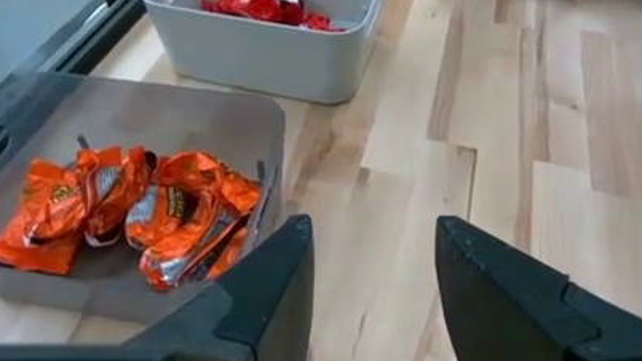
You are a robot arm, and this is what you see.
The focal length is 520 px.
**In this picture, how far from the camera is the point at (358, 91) in cm?**
~46.0 cm.

**Depth to the point at (189, 96), please. (Unit: cm)**
~34.7 cm.

**Estimate depth: the point at (527, 149). (Unit: cm)**
~41.4 cm.

**what is distance of the orange-candy bin at (93, 158) to the camera
(Unit: cm)**
~33.7 cm.

**Give me the depth of the point at (447, 99). (Unit: cm)**
~45.3 cm.

**How far are the point at (527, 149) and the orange-candy bin at (93, 158) from each other in cm?**
~32.4 cm.

